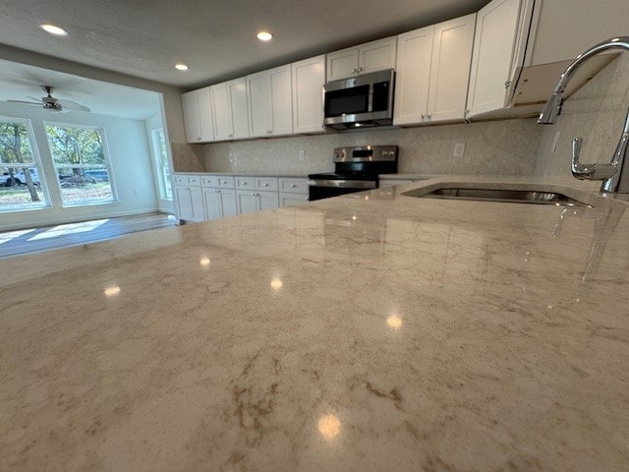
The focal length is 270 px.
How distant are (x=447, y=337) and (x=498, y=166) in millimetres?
2864

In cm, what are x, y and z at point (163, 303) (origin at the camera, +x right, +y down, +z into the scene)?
(-17, 8, 30)

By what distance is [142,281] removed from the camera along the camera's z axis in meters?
0.36

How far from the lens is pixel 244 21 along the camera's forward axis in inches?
89.6

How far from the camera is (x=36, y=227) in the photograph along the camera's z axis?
4.95 metres

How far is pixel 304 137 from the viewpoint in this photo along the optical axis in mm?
3525

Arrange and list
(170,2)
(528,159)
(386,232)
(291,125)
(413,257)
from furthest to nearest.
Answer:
1. (291,125)
2. (528,159)
3. (170,2)
4. (386,232)
5. (413,257)

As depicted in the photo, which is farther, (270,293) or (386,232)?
(386,232)

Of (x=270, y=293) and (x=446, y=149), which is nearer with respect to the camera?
(x=270, y=293)

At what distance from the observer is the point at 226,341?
24 cm

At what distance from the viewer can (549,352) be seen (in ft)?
0.74

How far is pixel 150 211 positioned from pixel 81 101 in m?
2.60

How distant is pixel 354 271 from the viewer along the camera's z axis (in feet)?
1.26

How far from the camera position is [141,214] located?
624 cm

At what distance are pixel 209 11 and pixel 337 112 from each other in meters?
1.35

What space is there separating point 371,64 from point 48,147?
20.0 ft

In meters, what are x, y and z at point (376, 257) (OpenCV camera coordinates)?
(0.10, 0.03, 0.44)

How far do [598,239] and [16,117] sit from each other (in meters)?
7.40

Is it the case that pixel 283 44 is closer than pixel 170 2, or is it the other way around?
pixel 170 2

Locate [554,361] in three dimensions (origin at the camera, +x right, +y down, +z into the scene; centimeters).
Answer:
(19, 10, 22)

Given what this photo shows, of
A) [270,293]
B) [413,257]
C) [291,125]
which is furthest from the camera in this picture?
[291,125]

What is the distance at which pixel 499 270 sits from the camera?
0.38 metres

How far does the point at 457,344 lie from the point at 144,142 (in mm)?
7736
